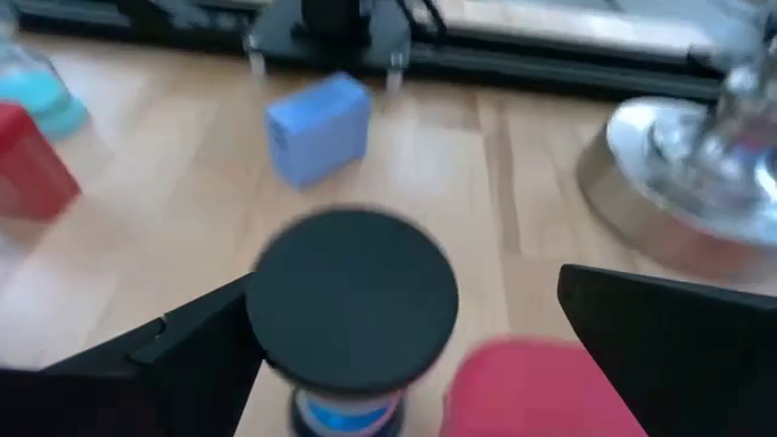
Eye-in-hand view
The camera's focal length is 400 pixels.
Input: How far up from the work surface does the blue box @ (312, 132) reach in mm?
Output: 50
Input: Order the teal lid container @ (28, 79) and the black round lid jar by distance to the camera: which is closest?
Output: black round lid jar
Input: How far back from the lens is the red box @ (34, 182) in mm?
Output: 193
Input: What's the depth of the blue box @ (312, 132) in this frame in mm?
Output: 211
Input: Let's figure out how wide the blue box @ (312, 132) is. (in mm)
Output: 63
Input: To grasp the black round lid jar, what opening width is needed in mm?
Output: 45
